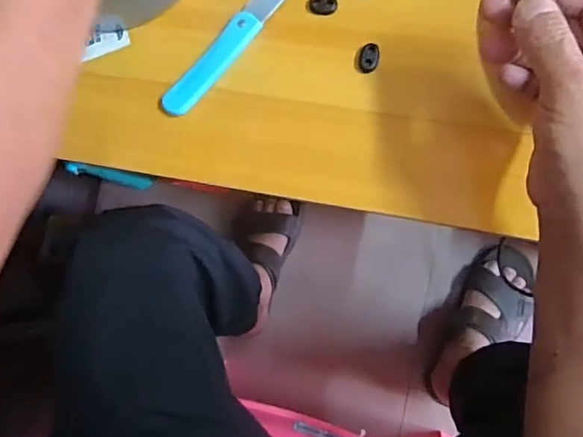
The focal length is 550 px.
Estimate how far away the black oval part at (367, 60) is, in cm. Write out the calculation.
Edge pixels: (368, 43), (368, 74)
True span ≈ 2.4 cm
Span in pixels = 74 - 43 = 31 px
Distance = focal length × true span / span in pixels = 550 × 2.4 / 31 = 42.6 cm
